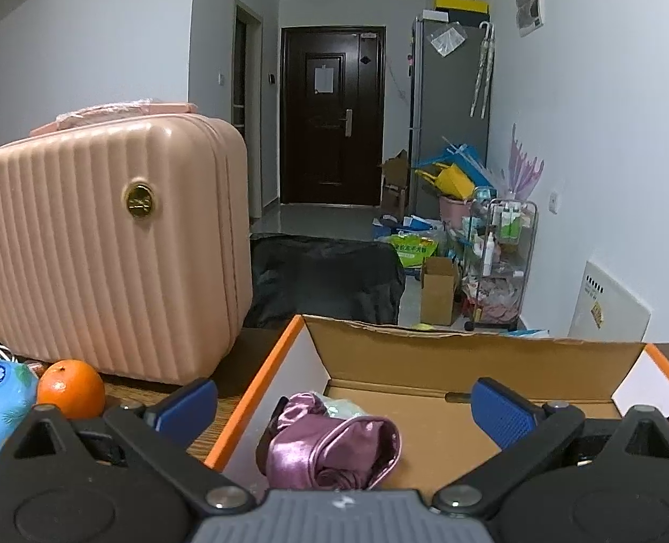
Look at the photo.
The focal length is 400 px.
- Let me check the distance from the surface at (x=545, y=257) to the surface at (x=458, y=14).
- About 194.5 centimetres apart.
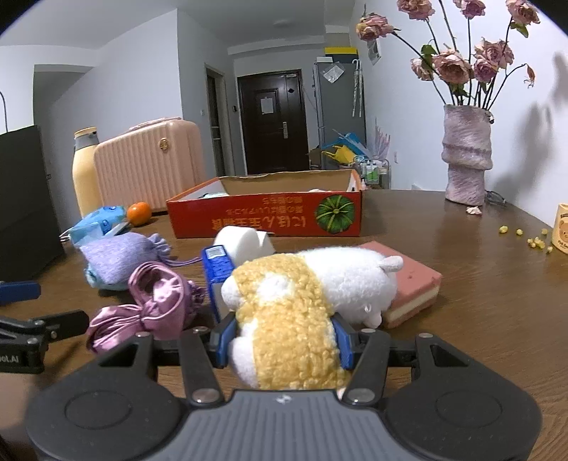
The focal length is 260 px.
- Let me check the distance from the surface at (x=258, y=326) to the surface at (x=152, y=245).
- About 27.7 centimetres apart.
